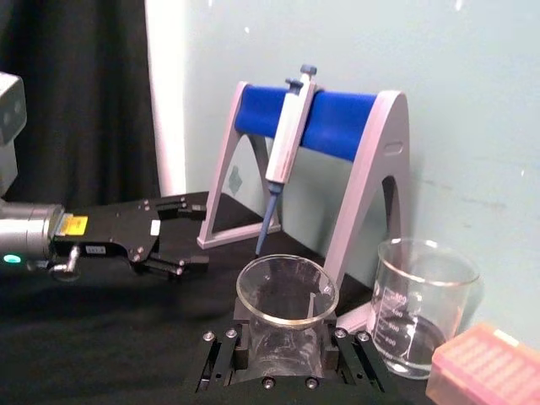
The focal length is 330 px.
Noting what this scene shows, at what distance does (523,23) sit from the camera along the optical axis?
0.289 metres

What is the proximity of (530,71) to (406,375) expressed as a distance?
0.307 meters

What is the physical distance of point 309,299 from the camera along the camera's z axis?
6.28 inches

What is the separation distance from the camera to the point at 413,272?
37.4 cm

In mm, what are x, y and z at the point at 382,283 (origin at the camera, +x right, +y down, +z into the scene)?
(115, 81, 332)

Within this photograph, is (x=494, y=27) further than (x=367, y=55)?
No

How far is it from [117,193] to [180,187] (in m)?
0.203

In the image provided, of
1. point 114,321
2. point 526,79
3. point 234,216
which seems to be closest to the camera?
point 526,79

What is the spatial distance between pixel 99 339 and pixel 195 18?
0.805 metres

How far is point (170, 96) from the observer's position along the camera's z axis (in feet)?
3.242

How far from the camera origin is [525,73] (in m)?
0.292

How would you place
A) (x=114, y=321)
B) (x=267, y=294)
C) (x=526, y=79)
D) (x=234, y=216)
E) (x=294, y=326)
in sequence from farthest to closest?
1. (x=234, y=216)
2. (x=114, y=321)
3. (x=526, y=79)
4. (x=267, y=294)
5. (x=294, y=326)

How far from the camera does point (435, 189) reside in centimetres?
37.9

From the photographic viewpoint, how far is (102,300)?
0.426 m

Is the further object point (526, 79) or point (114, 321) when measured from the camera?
point (114, 321)

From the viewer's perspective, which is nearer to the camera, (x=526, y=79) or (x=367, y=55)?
(x=526, y=79)

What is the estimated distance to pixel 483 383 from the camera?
0.898 feet

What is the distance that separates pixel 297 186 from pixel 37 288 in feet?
1.388

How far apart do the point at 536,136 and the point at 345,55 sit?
259mm

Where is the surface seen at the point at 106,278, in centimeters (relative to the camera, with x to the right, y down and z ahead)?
(-23.0, 10.9, 47.1)

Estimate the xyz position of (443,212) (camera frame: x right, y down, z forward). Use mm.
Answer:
(199, 11, 375)

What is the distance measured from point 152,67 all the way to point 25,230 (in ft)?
2.494

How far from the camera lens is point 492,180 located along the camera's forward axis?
0.327 meters
